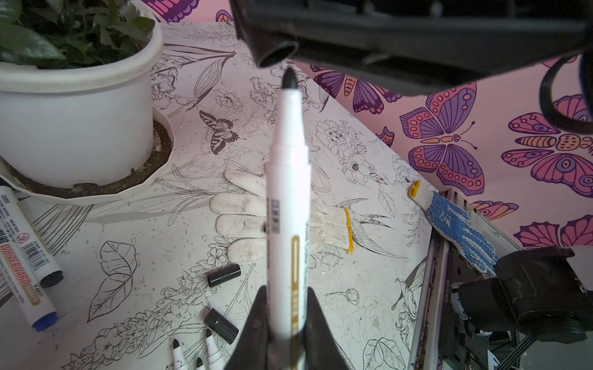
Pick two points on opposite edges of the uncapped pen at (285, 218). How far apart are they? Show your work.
Real span ≈ 1.2 cm
Opposite edges: (267, 218), (309, 218)
Apparent span = 309 − 267 = 42 px
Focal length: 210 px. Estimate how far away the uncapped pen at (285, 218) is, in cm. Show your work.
Depth = focal length × real span ÷ apparent span = 210 × 1.2 ÷ 42 = 6.0 cm
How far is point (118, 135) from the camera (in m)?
0.199
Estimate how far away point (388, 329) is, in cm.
27.9
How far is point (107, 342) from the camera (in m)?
0.174
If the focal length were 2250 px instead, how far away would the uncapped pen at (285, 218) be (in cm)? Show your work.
Depth = focal length × real span ÷ apparent span = 2250 × 1.2 ÷ 42 = 64.3 cm
